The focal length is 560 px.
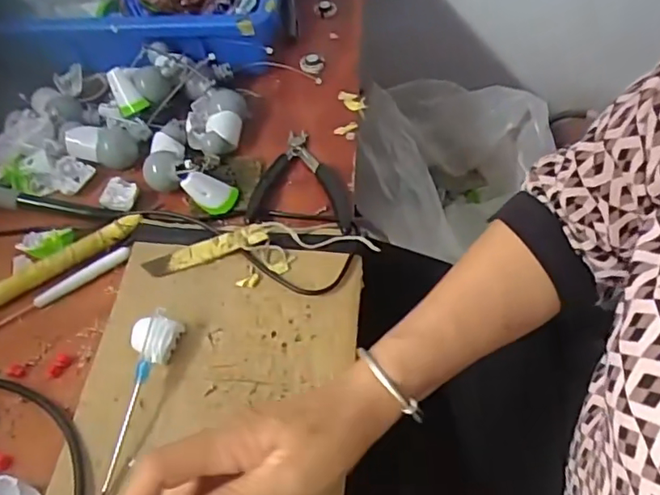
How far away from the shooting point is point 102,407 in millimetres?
388

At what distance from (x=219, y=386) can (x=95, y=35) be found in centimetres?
36.0

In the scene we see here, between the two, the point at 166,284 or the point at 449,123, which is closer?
the point at 166,284

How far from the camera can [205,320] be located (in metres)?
0.421

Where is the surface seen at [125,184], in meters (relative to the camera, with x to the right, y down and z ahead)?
(-0.182, -0.056, 0.498)

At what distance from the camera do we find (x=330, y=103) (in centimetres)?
55.6

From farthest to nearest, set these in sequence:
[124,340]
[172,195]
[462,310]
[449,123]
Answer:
[449,123], [172,195], [124,340], [462,310]

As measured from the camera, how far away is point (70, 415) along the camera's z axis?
39.2 cm

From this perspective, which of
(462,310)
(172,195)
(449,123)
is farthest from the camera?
(449,123)

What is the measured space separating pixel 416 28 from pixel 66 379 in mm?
689

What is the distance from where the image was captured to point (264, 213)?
1.567 ft

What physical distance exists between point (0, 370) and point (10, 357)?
1.2 centimetres

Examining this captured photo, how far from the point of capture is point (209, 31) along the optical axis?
0.504m

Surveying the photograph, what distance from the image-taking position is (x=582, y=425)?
0.314 m

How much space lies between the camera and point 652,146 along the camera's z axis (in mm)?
261

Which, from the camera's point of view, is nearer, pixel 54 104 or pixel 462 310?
pixel 462 310

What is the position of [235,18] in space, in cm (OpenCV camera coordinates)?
(-8.5, -20.6, 50.3)

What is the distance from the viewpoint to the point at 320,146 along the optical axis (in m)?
0.521

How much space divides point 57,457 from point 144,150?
0.895ft

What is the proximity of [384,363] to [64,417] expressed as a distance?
0.772ft

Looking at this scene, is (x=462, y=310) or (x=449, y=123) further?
(x=449, y=123)

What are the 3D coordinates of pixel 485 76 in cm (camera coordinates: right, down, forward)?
(28.4, -31.2, 101.9)

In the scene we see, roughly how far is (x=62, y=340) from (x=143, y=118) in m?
0.226
